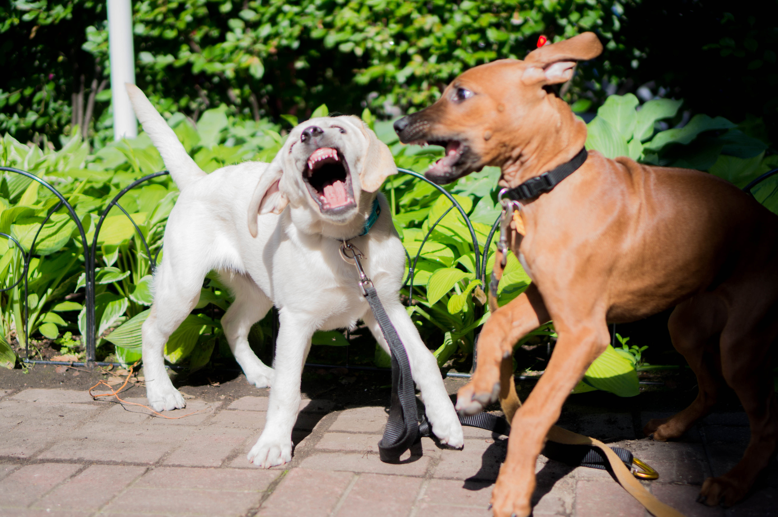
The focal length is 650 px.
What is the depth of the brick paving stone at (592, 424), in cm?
337.7
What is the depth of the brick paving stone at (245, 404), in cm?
384.2
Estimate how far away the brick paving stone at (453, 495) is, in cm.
265.6
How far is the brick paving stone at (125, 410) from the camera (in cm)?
363.9
